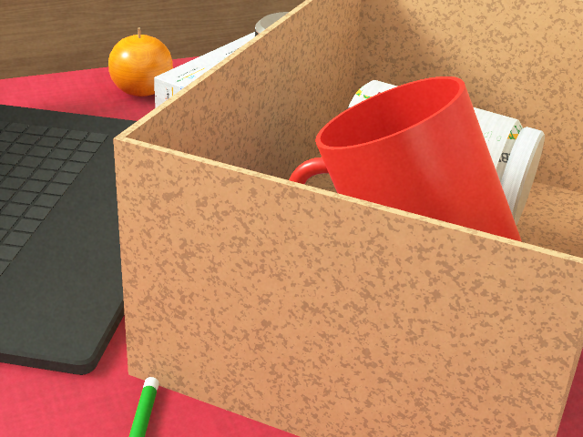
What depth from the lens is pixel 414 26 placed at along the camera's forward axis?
0.81m

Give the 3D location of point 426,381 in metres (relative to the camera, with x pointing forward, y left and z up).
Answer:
(0.502, -0.072, -0.087)

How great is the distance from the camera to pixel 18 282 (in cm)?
66.1

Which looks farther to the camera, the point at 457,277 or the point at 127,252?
the point at 127,252

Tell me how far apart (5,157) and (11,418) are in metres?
0.31

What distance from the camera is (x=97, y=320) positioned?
62.9 centimetres

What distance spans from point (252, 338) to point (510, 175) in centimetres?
21.2

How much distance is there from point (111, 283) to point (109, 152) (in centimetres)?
19.6

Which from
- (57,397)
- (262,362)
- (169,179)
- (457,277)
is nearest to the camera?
(457,277)

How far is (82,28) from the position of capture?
3.813 feet

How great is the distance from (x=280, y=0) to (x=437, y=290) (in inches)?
33.35

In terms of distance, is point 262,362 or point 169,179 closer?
point 169,179

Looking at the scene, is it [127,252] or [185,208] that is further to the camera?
[127,252]

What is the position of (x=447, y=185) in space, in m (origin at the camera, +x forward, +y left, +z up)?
(0.517, -0.086, 0.018)

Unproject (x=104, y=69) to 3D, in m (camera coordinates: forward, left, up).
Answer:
(1.008, 0.201, 0.160)

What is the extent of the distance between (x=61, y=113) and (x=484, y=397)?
54.5cm

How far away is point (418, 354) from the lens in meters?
0.49

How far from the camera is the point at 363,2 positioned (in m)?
0.82

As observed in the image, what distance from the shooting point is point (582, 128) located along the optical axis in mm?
793

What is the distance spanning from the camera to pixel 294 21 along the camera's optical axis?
0.69m

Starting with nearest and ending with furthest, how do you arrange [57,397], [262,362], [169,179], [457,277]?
[457,277]
[169,179]
[262,362]
[57,397]

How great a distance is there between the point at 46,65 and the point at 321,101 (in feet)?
1.66

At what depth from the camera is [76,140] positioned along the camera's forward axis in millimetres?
844
